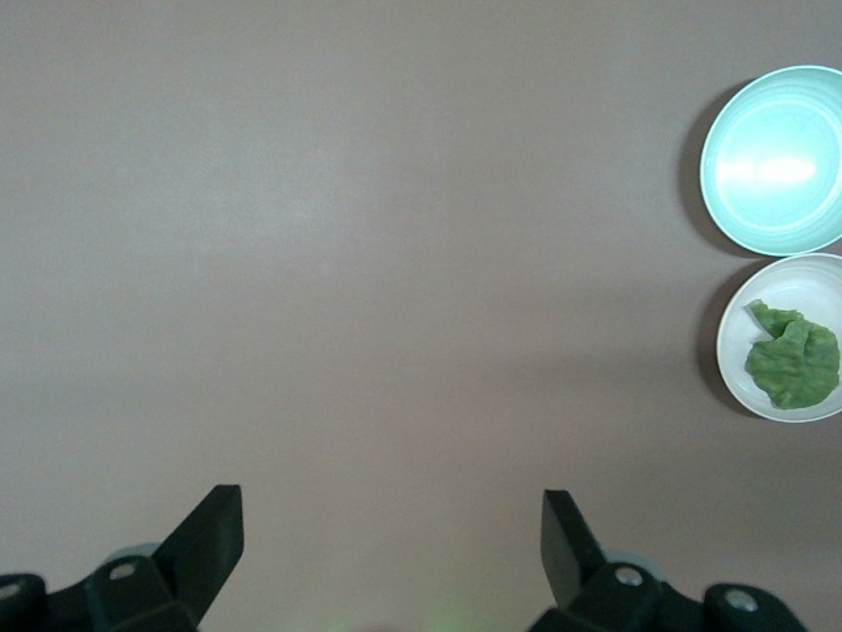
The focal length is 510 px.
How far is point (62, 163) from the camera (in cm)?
59.2
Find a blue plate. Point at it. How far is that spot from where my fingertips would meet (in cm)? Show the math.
Where the fingertips would meet: pixel (393, 514), depth ≈ 16.4 cm
Blue plate: pixel (770, 170), depth ≈ 56.6 cm
Ahead = object depth − fingertip depth = 56.6 − 16.4 = 40.2 cm
Right of the fingertips ≈ 39.7 cm
Down from the fingertips ≈ -23.1 cm
Total distance = √(ahead² + right² + down²) = √(40.2² + 39.7² + (-23.1)²) = 61.0 cm
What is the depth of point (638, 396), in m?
0.62
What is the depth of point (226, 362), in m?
0.63
